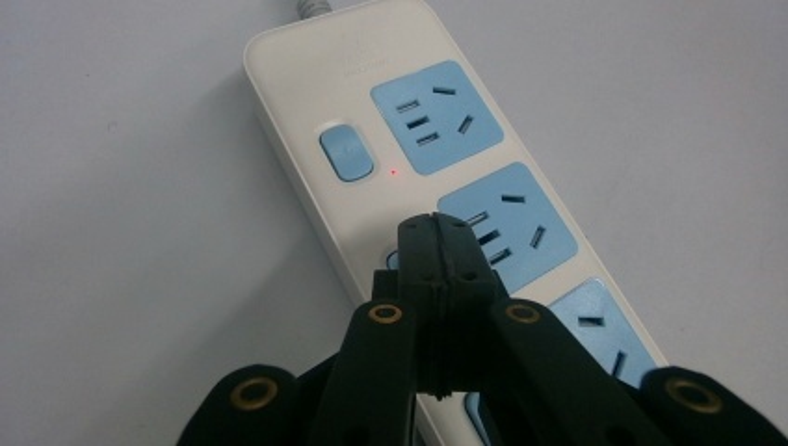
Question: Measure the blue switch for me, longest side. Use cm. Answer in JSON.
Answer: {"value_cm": 1.8}

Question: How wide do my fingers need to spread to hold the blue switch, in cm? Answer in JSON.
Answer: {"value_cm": 1.2}

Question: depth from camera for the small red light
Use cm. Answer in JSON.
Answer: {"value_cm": 12.0}

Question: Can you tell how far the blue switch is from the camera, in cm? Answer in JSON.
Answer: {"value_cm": 12.0}

